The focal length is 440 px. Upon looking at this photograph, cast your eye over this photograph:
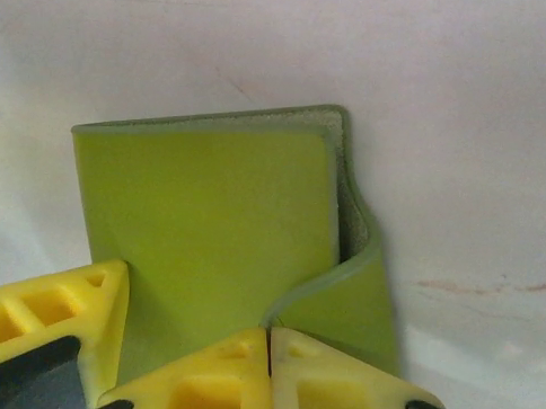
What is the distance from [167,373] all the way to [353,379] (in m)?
0.030

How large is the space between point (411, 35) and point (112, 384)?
3.96 inches

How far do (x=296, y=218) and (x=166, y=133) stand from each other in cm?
3.6

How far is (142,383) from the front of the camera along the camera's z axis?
7.0cm

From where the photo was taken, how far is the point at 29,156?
15.1 cm

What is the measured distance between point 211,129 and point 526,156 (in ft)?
0.207

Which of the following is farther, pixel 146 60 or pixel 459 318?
pixel 146 60

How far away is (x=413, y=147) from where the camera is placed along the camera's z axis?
0.094 m

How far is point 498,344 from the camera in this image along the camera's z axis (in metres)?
0.097

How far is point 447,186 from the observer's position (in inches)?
3.67

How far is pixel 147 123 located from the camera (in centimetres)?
12.3

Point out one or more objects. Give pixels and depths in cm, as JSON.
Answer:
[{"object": "card holder", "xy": [203, 216], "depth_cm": 10.3}]

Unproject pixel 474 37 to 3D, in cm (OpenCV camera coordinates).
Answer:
(3.8, -3.2, 8.4)

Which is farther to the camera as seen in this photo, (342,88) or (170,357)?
(170,357)

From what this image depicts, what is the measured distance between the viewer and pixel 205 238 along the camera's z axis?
0.105 meters

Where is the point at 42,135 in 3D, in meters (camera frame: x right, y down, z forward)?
(-0.077, -0.023, 0.145)

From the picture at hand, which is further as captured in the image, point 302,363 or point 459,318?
point 459,318

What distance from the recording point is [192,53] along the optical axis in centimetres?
11.2
